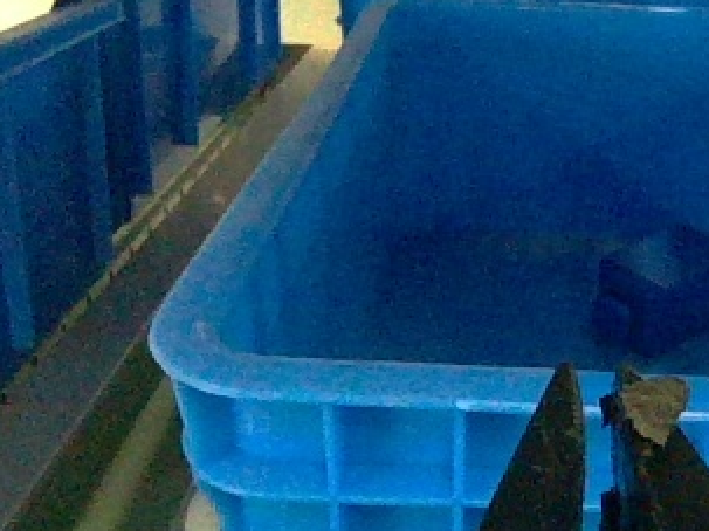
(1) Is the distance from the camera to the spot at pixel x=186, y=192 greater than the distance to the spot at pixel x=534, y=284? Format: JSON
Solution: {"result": true}
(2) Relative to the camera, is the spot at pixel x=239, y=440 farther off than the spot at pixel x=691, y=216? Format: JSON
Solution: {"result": false}
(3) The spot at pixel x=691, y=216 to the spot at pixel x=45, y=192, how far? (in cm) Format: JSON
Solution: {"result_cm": 38.5}
